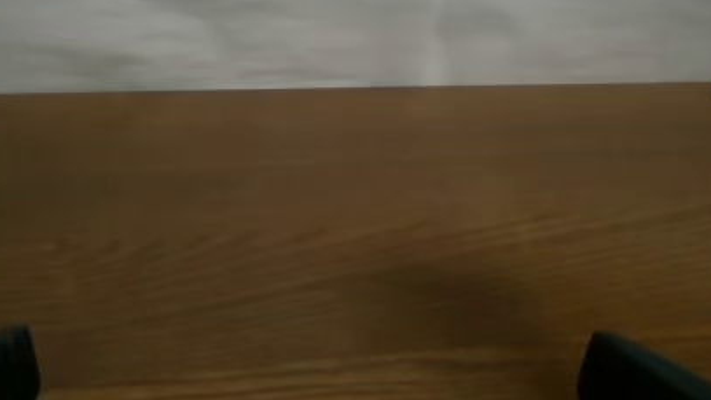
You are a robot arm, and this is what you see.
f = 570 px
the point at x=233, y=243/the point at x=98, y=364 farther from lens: the point at x=233, y=243
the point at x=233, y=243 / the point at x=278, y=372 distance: 4.6 in
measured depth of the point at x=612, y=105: 27.1 in
